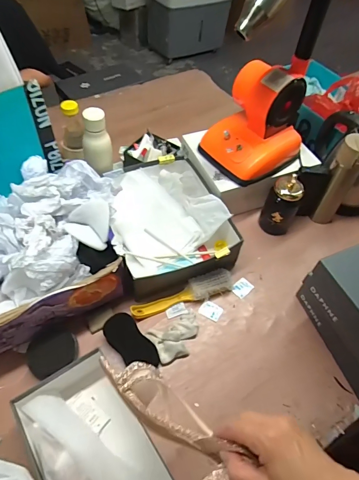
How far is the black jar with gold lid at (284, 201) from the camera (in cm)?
81.8
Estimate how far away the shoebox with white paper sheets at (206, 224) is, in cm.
80.1
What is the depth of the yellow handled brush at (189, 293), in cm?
73.1
